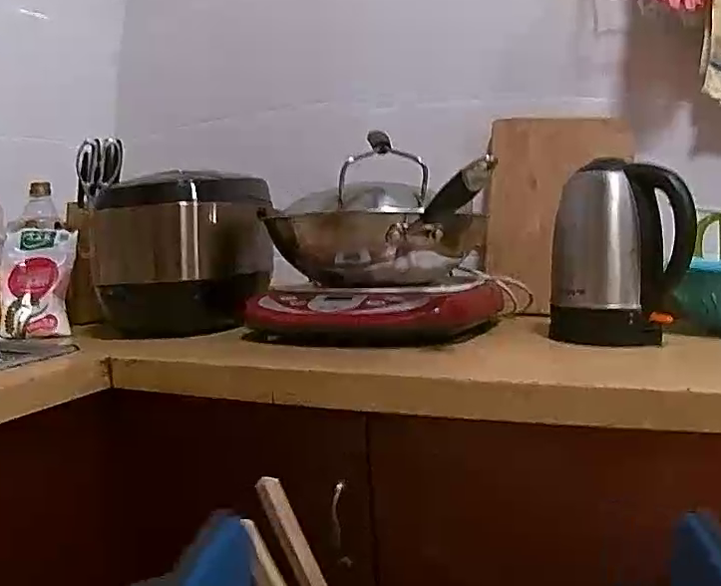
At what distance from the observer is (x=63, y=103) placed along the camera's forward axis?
1303 mm

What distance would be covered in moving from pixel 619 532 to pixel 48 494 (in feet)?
2.07

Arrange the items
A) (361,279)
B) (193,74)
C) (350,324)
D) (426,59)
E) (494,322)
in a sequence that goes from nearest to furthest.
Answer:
1. (350,324)
2. (361,279)
3. (494,322)
4. (426,59)
5. (193,74)

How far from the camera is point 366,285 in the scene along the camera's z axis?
0.81m

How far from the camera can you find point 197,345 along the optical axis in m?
0.79

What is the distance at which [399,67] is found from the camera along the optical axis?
45.91 inches

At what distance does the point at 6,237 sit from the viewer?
95.7 cm

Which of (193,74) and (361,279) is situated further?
(193,74)

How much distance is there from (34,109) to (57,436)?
905 mm

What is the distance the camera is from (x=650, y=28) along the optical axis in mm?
973

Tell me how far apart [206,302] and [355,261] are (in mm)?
234

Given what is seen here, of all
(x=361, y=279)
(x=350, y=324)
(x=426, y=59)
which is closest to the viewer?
(x=350, y=324)

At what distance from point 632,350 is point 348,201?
0.39 meters

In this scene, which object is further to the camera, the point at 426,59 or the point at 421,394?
the point at 426,59

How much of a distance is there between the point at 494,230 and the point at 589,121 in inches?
10.49

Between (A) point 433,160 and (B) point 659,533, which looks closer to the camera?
(B) point 659,533

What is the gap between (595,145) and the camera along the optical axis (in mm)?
1006

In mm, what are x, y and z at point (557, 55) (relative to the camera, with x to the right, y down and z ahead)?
(350, -452, 1046)

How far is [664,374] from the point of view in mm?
543

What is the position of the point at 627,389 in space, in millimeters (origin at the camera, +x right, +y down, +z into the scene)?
(231, 82, 494)

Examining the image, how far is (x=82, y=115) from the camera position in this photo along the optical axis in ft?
4.47

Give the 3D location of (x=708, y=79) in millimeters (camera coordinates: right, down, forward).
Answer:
(572, -384, 883)

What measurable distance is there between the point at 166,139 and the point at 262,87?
28.5cm
